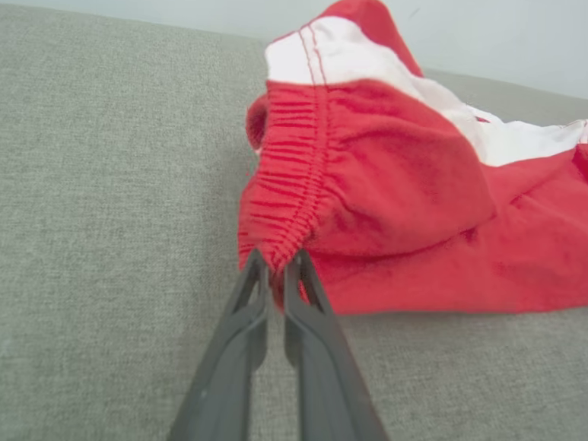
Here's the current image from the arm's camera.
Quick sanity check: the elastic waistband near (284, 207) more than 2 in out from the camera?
yes

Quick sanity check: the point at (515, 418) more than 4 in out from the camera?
yes

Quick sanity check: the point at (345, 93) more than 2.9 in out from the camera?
yes

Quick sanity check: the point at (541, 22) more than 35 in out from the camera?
no

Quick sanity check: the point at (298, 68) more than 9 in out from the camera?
no

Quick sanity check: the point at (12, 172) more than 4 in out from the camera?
yes

